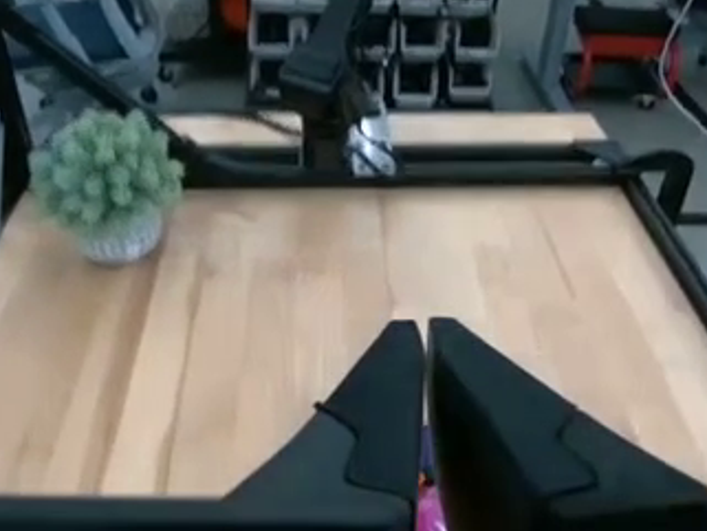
**Which object lies further away from the lens, the spot at pixel <655, 477> or the spot at pixel <461, 188>?
a: the spot at pixel <655, 477>
b: the spot at pixel <461, 188>**
b

**Report the depth value at the spot at pixel <688, 144>.
a: 2648 mm
b: 556 mm
c: 1574 mm
d: 936 mm**
a

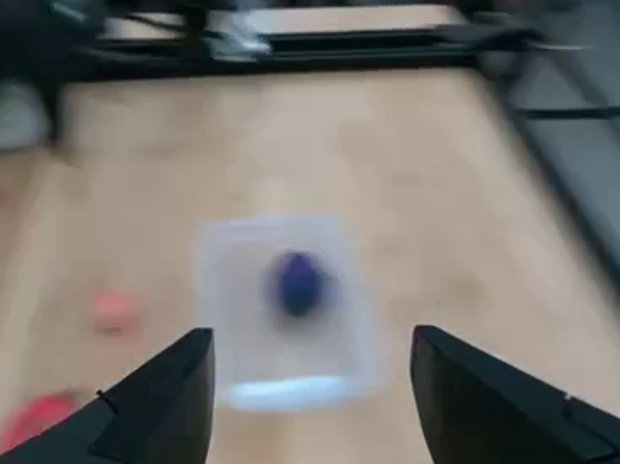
**Which object lies further away from the lens, the spot at pixel <401, 39> or the spot at pixel <446, 262>?
a: the spot at pixel <446, 262>
b: the spot at pixel <401, 39>**
b

**Report the depth value at the spot at pixel <179, 193>.
a: 364 mm
b: 562 mm
c: 153 mm
d: 236 mm**
b

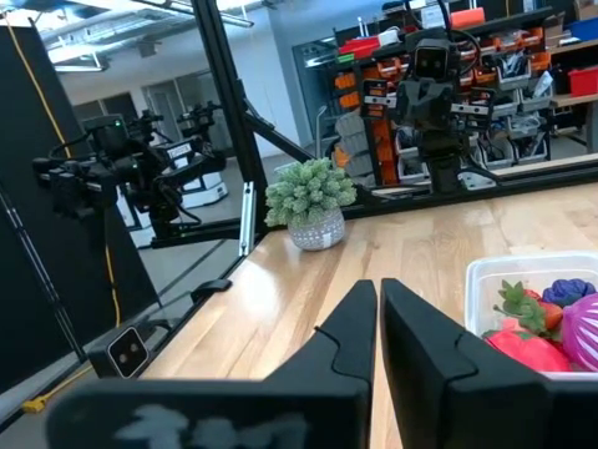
**Which object lies further away from the lens, the spot at pixel <501, 33> or the spot at pixel <383, 162>?
a: the spot at pixel <501, 33>
b: the spot at pixel <383, 162>**
b

**Report the depth value at the spot at pixel <170, 67>.
a: 4837 mm
b: 2850 mm
c: 1679 mm**
a

